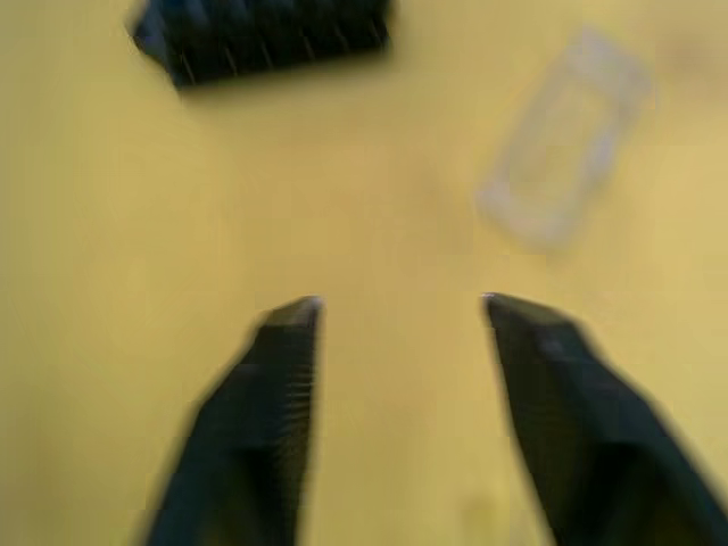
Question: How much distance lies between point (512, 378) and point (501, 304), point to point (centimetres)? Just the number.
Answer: 1.6

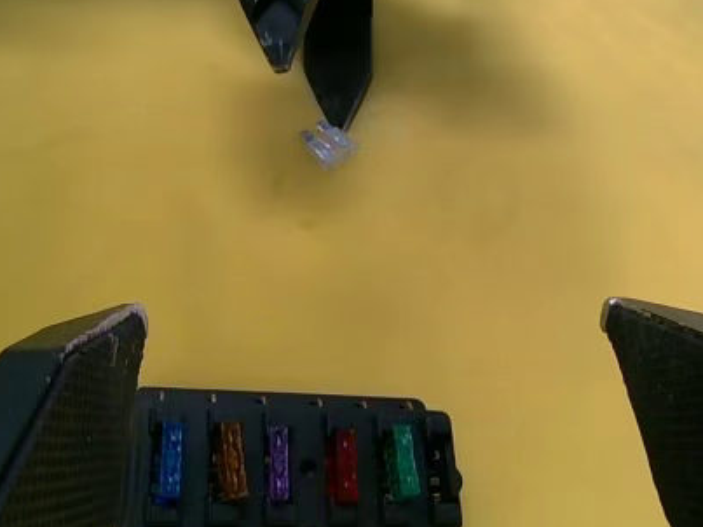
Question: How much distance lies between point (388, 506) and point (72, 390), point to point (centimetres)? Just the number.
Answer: 12.9

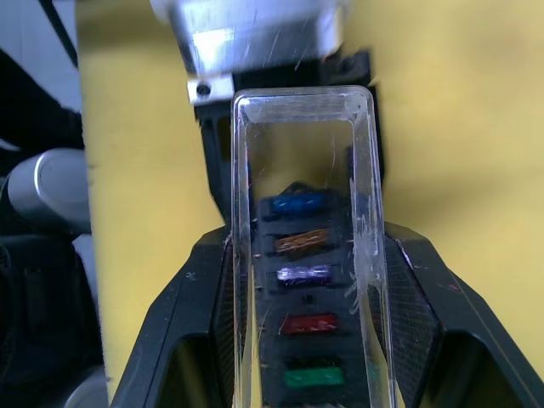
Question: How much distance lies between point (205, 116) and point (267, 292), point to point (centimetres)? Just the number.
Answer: 7.7

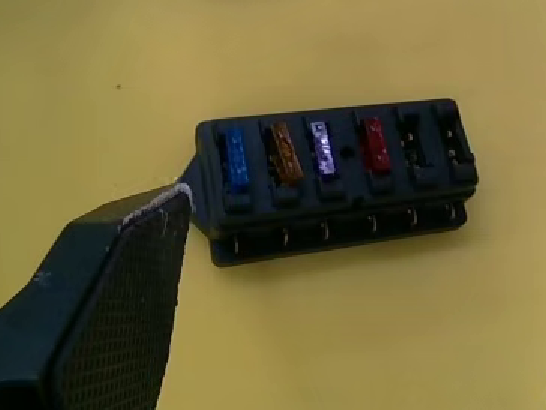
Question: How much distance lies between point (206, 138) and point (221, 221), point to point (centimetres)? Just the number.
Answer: 2.9

